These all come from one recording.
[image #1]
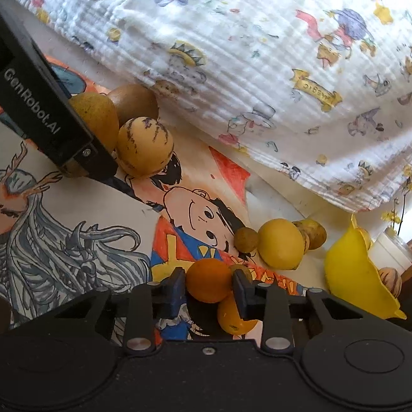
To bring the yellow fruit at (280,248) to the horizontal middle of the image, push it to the left.
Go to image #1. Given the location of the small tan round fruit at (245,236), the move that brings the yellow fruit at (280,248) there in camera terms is 4.1 centimetres left, 1.4 centimetres up and 0.7 centimetres back.
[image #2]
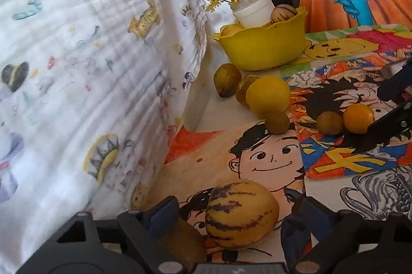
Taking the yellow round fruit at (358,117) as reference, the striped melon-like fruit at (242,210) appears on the left side in the photo.
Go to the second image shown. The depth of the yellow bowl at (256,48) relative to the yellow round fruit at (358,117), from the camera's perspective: farther.
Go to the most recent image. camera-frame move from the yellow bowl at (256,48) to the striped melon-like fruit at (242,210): 3.0 centimetres left, 21.8 centimetres down and 26.3 centimetres back
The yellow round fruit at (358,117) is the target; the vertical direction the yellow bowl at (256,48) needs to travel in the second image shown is down.
